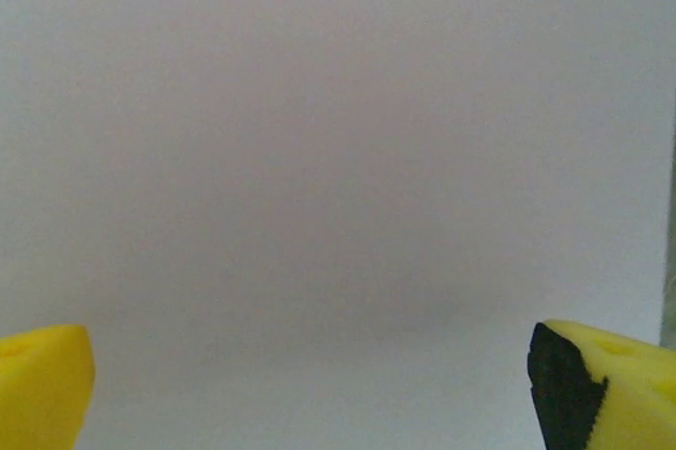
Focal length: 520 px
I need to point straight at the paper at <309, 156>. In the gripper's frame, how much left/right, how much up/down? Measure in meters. 0.001 meters to the right, 0.021 meters up.
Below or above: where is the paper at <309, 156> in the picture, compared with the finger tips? Above.
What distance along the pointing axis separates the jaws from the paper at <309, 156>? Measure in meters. 0.036 meters.
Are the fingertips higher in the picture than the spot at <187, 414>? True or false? True.
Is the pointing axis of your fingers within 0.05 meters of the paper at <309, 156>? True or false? True
